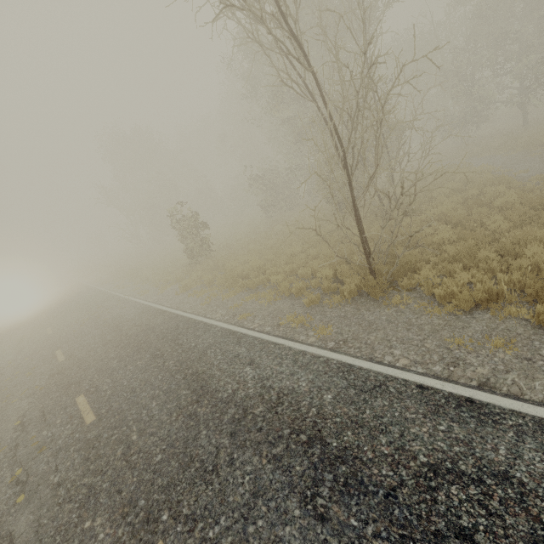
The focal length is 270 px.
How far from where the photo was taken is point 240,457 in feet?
12.4

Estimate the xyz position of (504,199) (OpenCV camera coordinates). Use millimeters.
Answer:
(7572, -2367, 8859)

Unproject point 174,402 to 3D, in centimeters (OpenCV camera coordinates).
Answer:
(-191, 256, 534)

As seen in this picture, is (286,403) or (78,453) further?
(78,453)

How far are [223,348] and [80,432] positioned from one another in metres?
3.20

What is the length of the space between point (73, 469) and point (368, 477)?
4818mm

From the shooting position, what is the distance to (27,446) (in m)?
5.61

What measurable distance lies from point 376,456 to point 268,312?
5138 mm

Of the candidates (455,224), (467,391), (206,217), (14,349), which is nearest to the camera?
(467,391)

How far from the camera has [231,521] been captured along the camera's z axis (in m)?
3.10

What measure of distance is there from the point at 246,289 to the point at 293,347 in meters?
4.88

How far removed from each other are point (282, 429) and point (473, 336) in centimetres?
362

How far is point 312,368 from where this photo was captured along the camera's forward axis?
199 inches

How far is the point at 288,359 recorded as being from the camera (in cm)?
550

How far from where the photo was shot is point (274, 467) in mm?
3512

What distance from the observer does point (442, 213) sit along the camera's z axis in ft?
33.5

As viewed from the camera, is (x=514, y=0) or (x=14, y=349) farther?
(x=514, y=0)

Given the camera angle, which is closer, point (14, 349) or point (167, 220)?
point (14, 349)

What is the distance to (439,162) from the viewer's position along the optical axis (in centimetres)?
2236

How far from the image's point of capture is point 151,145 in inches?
1328

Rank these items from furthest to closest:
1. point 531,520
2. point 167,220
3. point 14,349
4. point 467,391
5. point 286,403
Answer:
point 167,220, point 14,349, point 286,403, point 467,391, point 531,520
